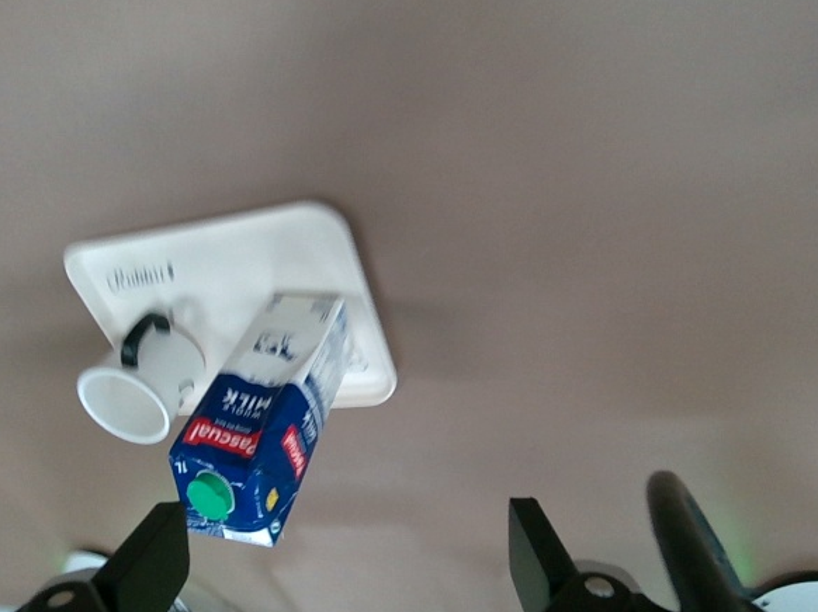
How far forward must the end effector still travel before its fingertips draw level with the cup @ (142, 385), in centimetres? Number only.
34.0
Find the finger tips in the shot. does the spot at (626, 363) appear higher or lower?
higher
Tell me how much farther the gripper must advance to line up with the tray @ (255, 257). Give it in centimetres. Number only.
34.9
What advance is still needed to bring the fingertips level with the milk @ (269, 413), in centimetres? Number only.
22.8
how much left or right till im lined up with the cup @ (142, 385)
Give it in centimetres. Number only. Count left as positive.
+21.1
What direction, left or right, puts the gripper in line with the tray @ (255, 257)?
left
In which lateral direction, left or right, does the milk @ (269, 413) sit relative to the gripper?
left
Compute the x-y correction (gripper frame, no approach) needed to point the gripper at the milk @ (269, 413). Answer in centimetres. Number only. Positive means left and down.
+7.0, +4.2
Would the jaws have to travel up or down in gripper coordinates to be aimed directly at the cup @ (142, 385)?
down
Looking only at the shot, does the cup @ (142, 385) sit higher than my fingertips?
yes
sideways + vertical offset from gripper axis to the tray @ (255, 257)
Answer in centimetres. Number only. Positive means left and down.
+10.5, -6.8
